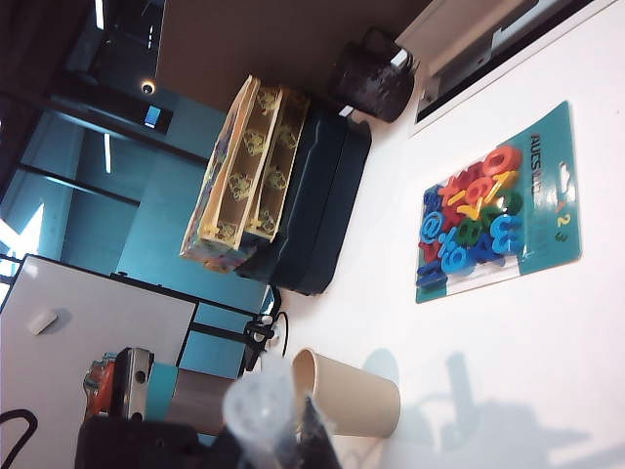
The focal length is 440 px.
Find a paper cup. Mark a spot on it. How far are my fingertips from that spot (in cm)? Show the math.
Where the fingertips would meet: pixel (276, 405), depth: about 9.6 cm
Paper cup: pixel (354, 398), depth: about 39.1 cm
Forward = object depth - fingertip depth = 39.1 - 9.6 = 29.5 cm
Right of the fingertips: about 4.1 cm
Down from the fingertips: about 10.8 cm
Straight-line distance = sqrt(forward^2 + right^2 + down^2) = sqrt(29.5^2 + 4.1^2 + 10.8^2) = 31.7 cm
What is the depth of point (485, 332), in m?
0.344
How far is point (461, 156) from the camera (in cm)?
45.0
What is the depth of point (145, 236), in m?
2.919
